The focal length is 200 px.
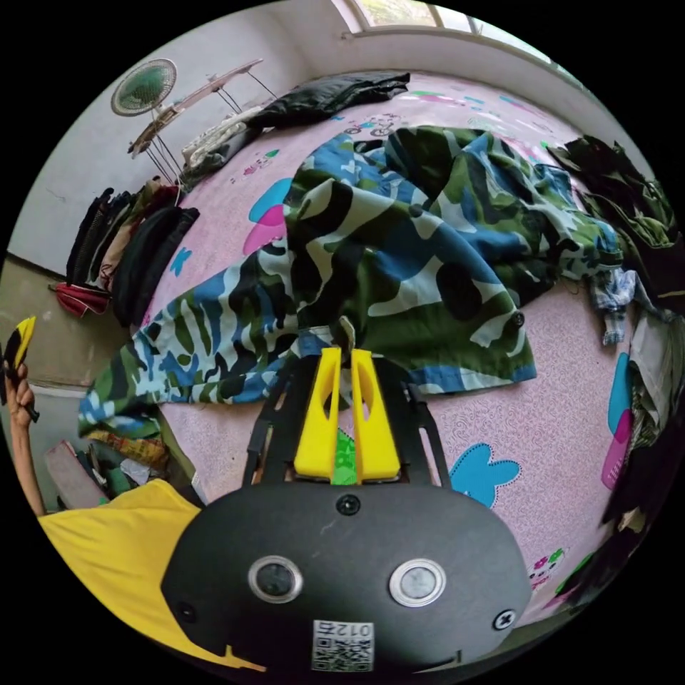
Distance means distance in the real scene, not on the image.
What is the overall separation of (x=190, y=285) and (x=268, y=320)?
28.0 centimetres

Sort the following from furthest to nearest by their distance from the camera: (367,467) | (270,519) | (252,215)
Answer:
(252,215)
(367,467)
(270,519)

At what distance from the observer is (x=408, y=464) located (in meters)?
0.059

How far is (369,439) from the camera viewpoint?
0.220 ft

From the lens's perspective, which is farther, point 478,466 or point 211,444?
point 211,444

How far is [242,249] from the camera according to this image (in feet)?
1.033

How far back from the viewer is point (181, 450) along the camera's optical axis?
273mm

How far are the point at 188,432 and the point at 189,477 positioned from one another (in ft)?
0.329

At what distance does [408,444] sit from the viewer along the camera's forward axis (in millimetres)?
65

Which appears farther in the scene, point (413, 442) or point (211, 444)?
point (211, 444)

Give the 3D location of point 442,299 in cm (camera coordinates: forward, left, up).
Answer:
(17.3, -9.3, 4.6)

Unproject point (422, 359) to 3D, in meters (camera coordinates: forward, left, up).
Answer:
(0.189, -0.078, -0.011)

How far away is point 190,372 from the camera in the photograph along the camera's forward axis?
280 millimetres

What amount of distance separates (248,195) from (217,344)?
14.77 inches

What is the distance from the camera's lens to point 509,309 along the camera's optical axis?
150mm

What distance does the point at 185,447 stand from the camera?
26.6 centimetres

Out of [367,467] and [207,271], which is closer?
[367,467]

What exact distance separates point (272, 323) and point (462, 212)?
256mm

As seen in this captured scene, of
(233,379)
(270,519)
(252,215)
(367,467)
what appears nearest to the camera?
(270,519)

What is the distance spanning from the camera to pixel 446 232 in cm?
14.5

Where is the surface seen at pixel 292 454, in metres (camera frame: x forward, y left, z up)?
(0.061, 0.018, -0.036)

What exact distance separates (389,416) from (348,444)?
137 mm
